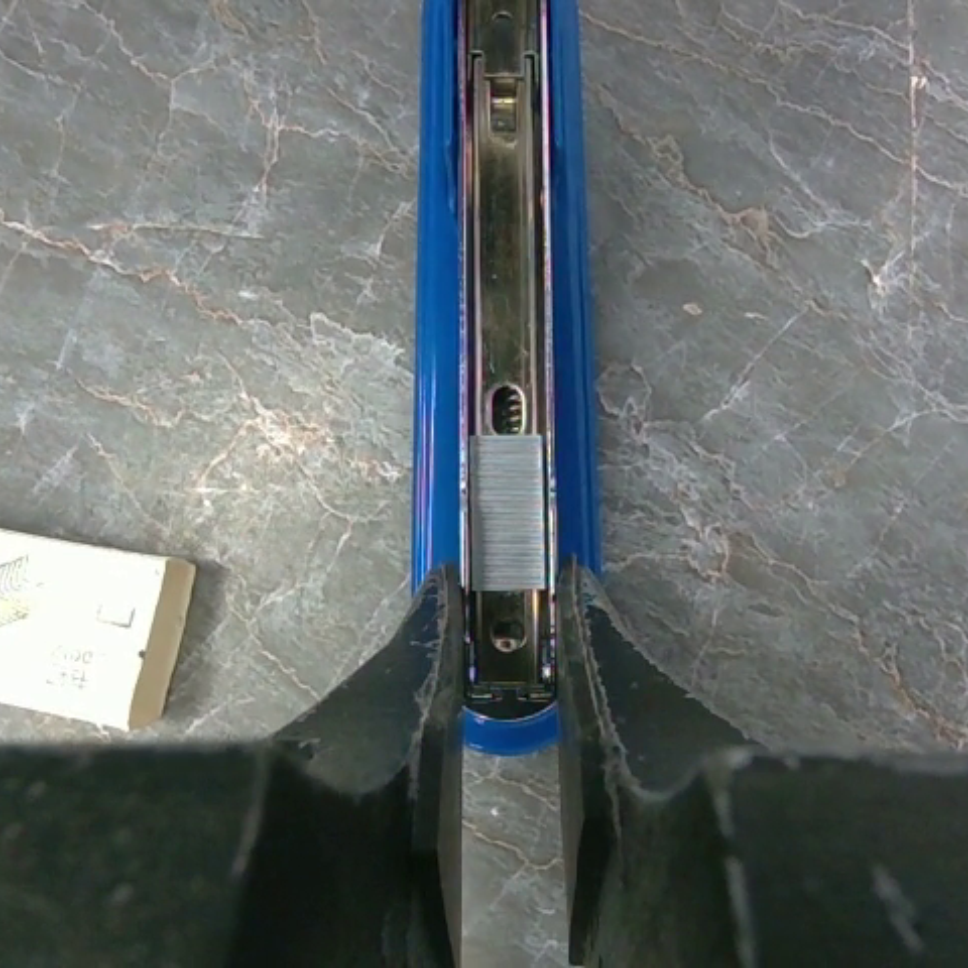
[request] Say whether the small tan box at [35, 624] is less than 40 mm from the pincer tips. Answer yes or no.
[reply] no
